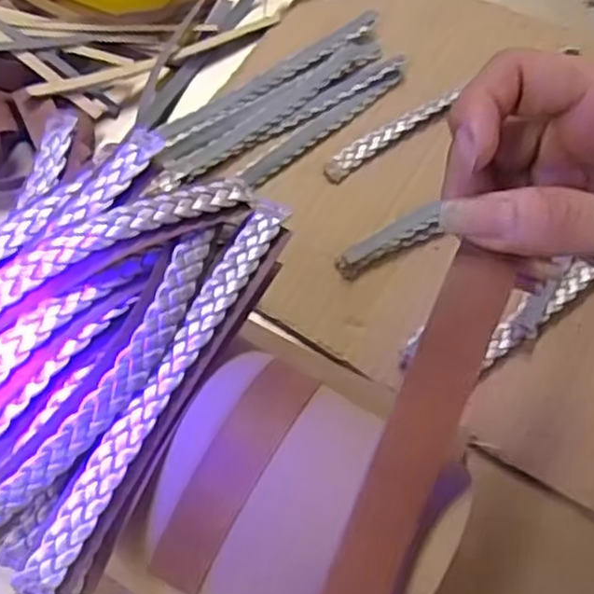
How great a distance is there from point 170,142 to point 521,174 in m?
0.21

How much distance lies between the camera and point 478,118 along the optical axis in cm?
24.8

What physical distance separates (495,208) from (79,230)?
0.13 metres

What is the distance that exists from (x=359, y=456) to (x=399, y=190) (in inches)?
8.24

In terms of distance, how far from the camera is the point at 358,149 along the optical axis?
0.44 meters

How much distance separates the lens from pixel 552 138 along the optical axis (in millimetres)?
271

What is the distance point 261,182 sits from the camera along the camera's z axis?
0.43 metres

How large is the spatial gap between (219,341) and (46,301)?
63mm

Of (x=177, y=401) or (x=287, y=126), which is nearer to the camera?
(x=177, y=401)

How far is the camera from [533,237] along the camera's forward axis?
0.25 metres

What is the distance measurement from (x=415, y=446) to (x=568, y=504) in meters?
0.17

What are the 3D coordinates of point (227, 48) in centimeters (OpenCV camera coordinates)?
(-4.7, -15.6, 47.4)

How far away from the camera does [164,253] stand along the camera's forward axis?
0.27m

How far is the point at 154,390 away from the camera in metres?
0.25

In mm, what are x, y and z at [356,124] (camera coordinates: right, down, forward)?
(29, -99, 452)

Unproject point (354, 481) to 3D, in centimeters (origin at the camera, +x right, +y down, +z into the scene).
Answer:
(1.7, 6.2, 25.6)

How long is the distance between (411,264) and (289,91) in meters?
0.13

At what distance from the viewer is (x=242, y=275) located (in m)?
0.28

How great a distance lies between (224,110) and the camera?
443 millimetres
